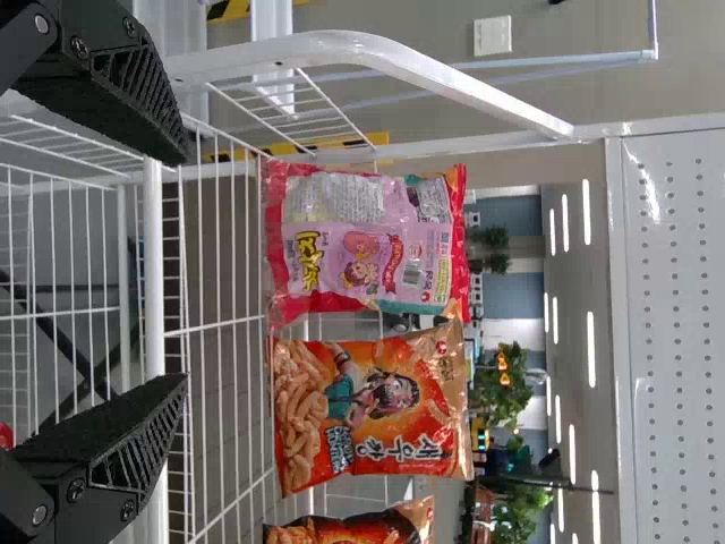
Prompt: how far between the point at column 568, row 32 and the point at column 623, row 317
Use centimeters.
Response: Approximately 126.7 centimeters

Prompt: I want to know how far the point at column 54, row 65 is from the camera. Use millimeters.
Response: Approximately 98 millimeters

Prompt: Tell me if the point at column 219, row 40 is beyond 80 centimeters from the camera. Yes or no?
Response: Yes

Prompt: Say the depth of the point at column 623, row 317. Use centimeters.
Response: Approximately 44.2 centimeters

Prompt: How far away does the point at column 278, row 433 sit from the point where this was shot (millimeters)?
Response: Approximately 465 millimeters

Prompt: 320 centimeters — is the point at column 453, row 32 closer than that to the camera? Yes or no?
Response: Yes

